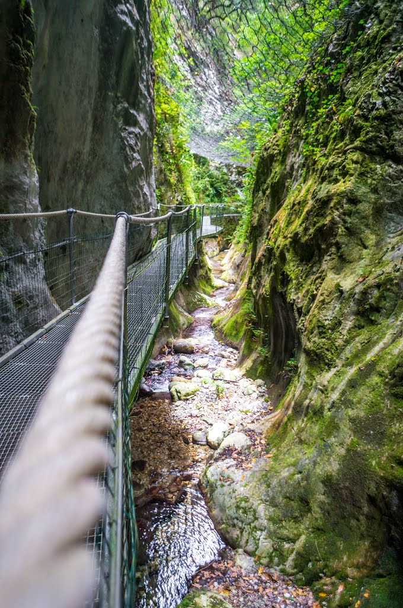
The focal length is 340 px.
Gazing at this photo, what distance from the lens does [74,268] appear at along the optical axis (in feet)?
12.2

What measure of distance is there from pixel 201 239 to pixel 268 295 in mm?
6178

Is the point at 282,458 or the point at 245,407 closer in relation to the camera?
the point at 282,458

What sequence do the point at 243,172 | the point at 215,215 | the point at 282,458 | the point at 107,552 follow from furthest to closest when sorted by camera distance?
the point at 243,172, the point at 215,215, the point at 282,458, the point at 107,552

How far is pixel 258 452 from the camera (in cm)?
329

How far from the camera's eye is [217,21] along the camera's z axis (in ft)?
19.6

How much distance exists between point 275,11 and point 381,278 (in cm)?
447

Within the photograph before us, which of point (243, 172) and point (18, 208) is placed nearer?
point (18, 208)

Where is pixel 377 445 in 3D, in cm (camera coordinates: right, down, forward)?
(108, 87, 207)

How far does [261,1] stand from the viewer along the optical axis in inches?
199

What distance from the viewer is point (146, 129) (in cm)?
584

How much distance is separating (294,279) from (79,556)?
3685mm

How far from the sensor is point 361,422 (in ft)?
7.18

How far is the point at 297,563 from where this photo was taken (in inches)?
89.0

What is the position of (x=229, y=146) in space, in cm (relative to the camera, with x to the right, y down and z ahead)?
(87, -483, 1036)

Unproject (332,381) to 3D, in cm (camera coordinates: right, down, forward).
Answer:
(99, 59, 255)

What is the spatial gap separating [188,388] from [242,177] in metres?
17.6

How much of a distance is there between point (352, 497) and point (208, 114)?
9653 mm

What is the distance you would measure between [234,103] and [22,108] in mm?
5867

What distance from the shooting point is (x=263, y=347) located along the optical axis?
5.10 meters

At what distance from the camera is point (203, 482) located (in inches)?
130

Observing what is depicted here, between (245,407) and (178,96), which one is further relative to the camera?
(178,96)

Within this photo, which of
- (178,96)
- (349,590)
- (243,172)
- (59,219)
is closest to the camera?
(349,590)
